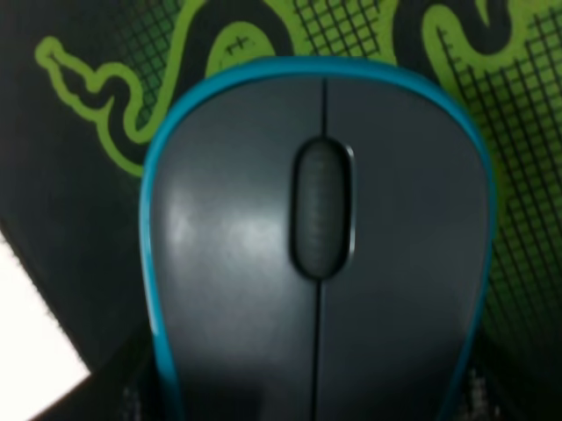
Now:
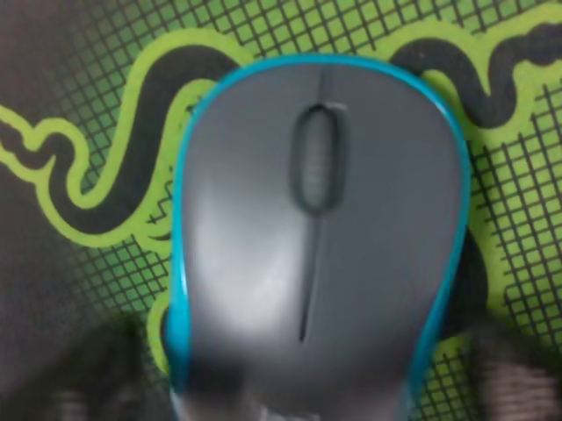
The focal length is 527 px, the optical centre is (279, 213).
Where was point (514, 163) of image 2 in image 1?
[511, 85]
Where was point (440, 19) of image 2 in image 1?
out of view
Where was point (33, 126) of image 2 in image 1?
[95, 71]
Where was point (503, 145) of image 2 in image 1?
[502, 69]
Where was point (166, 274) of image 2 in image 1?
hidden
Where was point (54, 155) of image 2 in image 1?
[112, 96]
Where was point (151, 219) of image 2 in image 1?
hidden
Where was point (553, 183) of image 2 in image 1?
[546, 101]
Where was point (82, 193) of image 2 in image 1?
[137, 129]
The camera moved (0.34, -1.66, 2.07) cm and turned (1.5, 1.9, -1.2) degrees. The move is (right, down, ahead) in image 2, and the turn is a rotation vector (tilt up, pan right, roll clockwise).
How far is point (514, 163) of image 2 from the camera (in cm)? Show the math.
Match in image 1: (511, 85)
Lens distortion: small
With the camera's turn undone = (511, 85) rotated by (-1.5, -1.9, 1.2) degrees = (492, 106)
Shift in y = 106 - 163 = -57 px
Pixels from centre = 106 - 213 = -107 px
Depth = (focal length * move down - pixels from centre * move ahead) / shift = (527 * (-1.66) - (-107) * 2.07) / (-57) = (-874.82 - (-221.49)) / (-57) = -653.33 / (-57) = 11.5 cm
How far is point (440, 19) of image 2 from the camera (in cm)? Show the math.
Match in image 1: out of view, so can't triangulate
Estimated depth: about 10.8 cm
